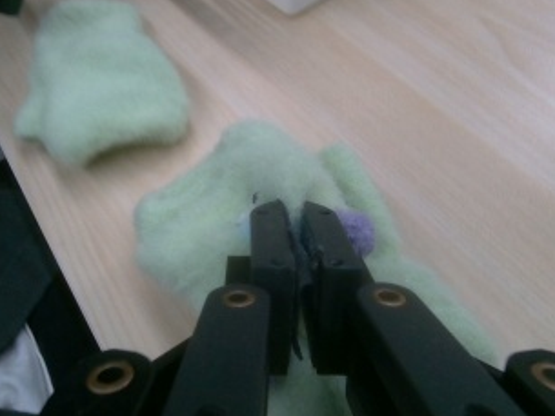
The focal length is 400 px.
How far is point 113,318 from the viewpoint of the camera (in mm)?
156

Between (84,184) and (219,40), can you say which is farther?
(219,40)

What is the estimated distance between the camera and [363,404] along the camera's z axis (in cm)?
6.8

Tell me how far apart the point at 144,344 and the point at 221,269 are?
0.200 feet

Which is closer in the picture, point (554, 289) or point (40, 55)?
point (554, 289)

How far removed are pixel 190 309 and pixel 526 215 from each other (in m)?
0.15

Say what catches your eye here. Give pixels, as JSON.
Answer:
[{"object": "bunched sock", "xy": [232, 208]}]

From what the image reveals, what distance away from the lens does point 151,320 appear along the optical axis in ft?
0.51

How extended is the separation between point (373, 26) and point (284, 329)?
0.21 metres

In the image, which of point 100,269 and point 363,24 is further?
point 363,24

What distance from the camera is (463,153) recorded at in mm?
189

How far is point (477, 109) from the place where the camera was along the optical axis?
0.662 ft

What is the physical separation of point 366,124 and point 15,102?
0.19 metres

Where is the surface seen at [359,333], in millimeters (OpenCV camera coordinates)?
(14, 22, 69)

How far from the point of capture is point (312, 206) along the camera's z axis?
10.6 cm

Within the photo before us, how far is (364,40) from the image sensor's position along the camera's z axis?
22.7 centimetres

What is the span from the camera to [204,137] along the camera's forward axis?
198 mm

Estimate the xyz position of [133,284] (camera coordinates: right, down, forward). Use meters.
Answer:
(-0.060, 0.032, 0.162)
